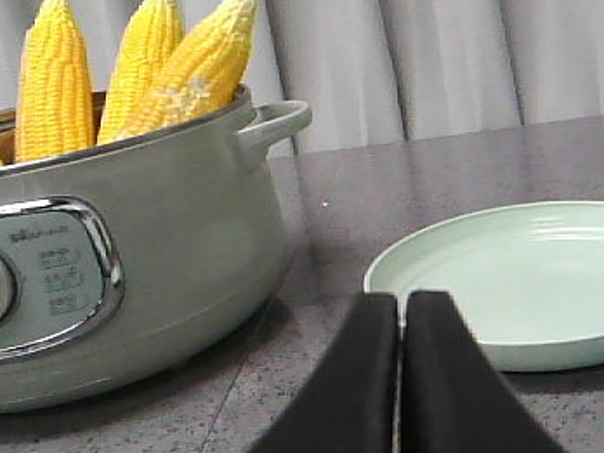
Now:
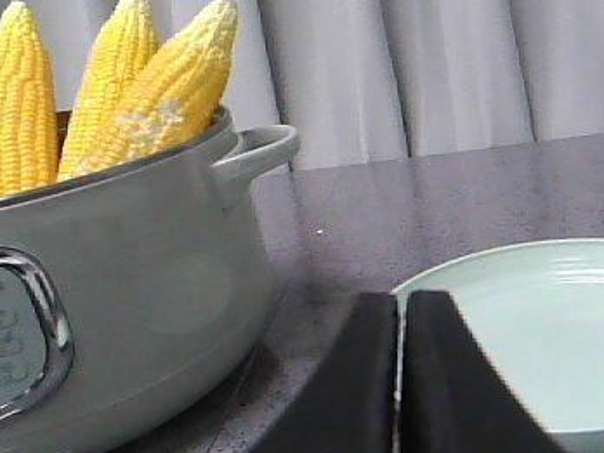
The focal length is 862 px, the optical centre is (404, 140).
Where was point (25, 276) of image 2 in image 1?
[85, 221]
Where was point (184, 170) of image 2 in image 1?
[213, 137]
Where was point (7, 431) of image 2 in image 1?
[65, 354]
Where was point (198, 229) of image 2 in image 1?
[225, 187]
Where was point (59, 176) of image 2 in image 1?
[98, 146]
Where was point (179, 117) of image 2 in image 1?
[206, 92]
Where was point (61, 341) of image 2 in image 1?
[115, 277]
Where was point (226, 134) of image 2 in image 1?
[246, 108]
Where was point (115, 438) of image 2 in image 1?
[157, 362]
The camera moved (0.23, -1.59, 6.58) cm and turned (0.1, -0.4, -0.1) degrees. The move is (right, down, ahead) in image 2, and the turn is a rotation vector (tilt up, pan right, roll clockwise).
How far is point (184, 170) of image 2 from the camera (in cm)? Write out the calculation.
Match in image 1: (213, 137)
Lens distortion: small
With the camera's turn undone = (213, 137) rotated by (-0.1, 0.4, 0.1) degrees = (219, 138)
Parallax in x = 219 - 184 = 35 px
Pixels from centre = 219 - 404 = -185 px
Depth = (focal length * move right - pixels from centre * move ahead) / parallax = (862 * 0.23 - (-185) * 6.58) / 35 = (198.26 - (-1217.3)) / 35 = 1415.56 / 35 = 40.4 cm
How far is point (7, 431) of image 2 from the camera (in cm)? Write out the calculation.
Match in image 1: (65, 354)
Lens distortion: small
With the camera's turn undone = (65, 354) rotated by (-0.1, 0.4, 0.1) degrees = (71, 354)
Parallax in y = 354 - 431 = -77 px
Pixels from centre = 354 - 140 = 214 px
Depth = (focal length * move down - pixels from centre * move ahead) / parallax = (862 * (-1.59) - 214 * 6.58) / (-77) = (-1370.58 - 1408.12) / (-77) = -2778.7 / (-77) = 36.1 cm
